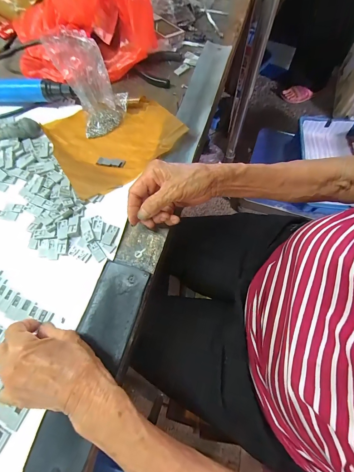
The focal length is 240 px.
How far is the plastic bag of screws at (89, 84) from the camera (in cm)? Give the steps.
Opposite edges: (63, 28), (112, 131)
Physical span ≈ 17.9 cm
Apparent span = √((112 - 63)² + (131 - 28)²) = 114 px
Distance = focal length · physical span / apparent span = 240 · 17.9 / 114 = 37.7 cm
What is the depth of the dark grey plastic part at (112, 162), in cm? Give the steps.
Opposite edges: (97, 161), (125, 164)
Physical span ≈ 4.4 cm
Apparent span = √((125 - 97)² + (164 - 161)²) = 28 px
Distance = focal length · physical span / apparent span = 240 · 4.4 / 28 = 37.7 cm
